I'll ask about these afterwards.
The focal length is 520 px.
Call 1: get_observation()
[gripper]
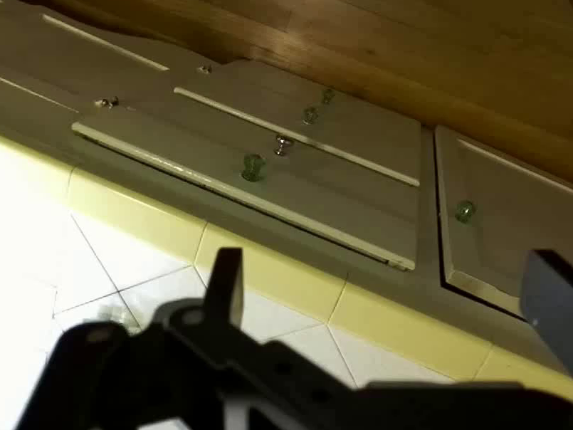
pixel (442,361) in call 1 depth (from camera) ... 526 mm
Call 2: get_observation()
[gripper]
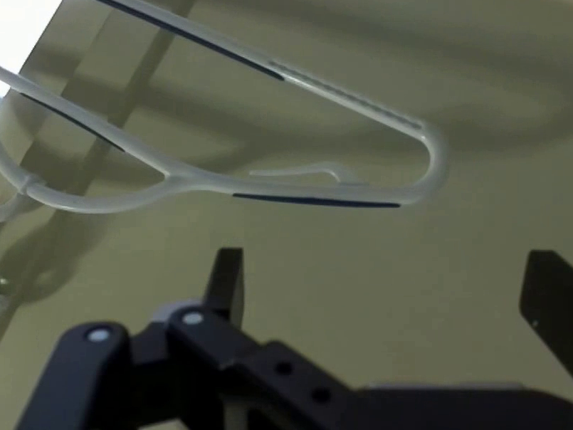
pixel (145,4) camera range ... 334 mm
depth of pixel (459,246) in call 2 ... 269 mm
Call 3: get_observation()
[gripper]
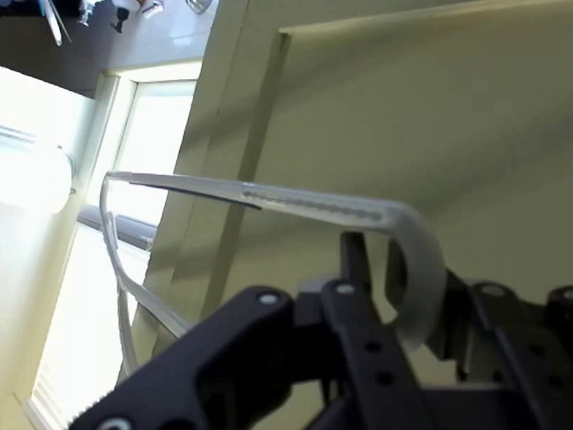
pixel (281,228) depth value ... 291 mm
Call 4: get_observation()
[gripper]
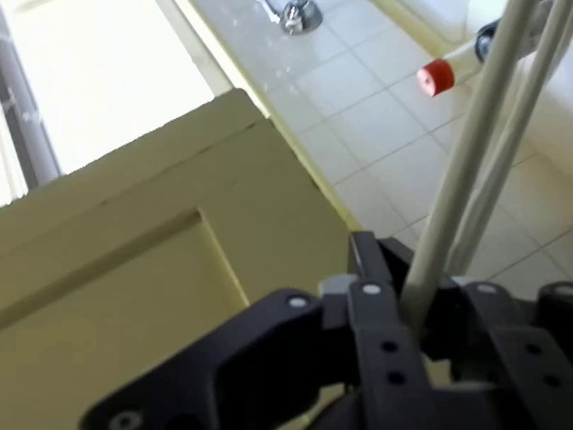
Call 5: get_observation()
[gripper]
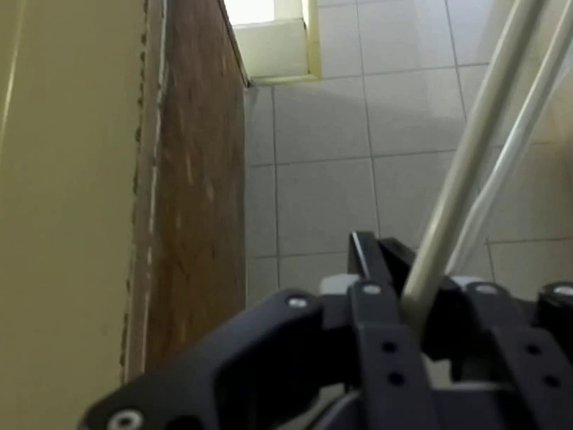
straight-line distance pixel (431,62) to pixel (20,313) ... 533 mm
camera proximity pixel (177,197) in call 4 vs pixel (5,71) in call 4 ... Pixel (177,197) in call 4
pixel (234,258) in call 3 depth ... 316 mm
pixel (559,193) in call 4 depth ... 651 mm
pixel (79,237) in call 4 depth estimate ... 339 mm
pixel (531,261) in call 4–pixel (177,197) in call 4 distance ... 449 mm
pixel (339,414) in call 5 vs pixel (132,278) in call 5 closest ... Pixel (339,414) in call 5
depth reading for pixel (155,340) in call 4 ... 299 mm
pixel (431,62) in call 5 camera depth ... 620 mm
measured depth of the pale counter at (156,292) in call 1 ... 589 mm
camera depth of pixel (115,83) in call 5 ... 267 mm
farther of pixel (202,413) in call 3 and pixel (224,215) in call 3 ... Pixel (224,215) in call 3
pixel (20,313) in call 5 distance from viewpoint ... 233 mm
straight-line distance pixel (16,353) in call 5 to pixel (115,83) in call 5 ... 137 mm
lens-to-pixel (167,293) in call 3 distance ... 350 mm
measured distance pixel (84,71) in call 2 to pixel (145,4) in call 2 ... 58 mm
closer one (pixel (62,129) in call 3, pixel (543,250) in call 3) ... Pixel (543,250) in call 3
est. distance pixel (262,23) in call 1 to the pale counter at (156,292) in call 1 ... 914 mm
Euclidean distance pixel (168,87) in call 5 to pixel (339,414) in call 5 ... 245 mm
